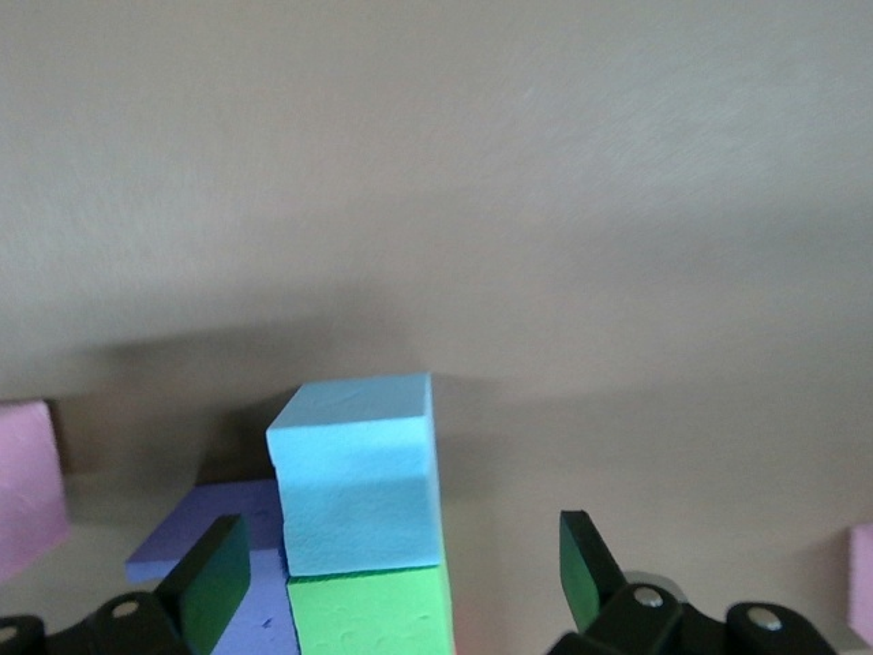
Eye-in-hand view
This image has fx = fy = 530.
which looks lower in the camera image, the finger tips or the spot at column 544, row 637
the spot at column 544, row 637

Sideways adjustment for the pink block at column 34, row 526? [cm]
left 17.2

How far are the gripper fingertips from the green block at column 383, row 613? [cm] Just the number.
6.2

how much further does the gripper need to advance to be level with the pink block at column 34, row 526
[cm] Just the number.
7.1

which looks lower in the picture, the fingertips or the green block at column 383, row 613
the green block at column 383, row 613

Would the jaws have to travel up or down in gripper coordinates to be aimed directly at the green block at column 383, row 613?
down

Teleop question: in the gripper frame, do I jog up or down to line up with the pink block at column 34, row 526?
down

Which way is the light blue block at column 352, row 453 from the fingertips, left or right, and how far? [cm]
left 2.0

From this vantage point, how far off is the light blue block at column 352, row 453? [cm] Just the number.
18.8

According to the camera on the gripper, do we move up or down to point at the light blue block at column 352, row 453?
up

